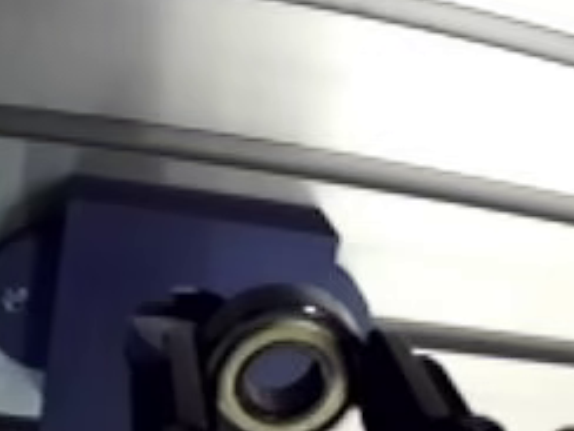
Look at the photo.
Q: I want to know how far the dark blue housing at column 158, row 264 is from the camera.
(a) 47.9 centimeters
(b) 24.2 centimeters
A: b
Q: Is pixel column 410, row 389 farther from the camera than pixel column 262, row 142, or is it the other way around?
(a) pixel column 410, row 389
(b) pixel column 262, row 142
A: b
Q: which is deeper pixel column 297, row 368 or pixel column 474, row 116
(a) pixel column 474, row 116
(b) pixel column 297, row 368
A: a
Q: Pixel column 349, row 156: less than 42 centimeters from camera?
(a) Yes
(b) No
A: a
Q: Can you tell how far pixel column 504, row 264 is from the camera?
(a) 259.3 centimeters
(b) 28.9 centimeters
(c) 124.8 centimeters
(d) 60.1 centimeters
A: b
